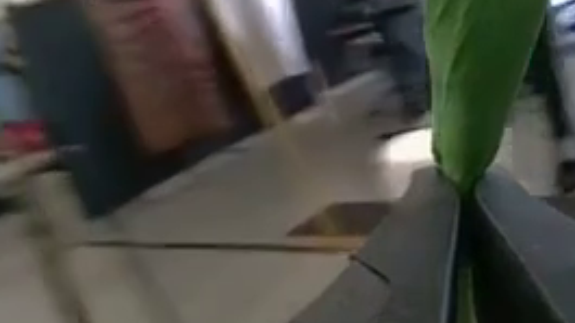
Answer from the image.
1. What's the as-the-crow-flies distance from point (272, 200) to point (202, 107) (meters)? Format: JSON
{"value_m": 0.76}
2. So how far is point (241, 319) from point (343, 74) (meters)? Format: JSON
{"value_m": 2.24}
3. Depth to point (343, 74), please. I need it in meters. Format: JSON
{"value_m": 4.97}
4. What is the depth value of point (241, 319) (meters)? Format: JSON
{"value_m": 3.26}
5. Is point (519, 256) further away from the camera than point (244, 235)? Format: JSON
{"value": false}
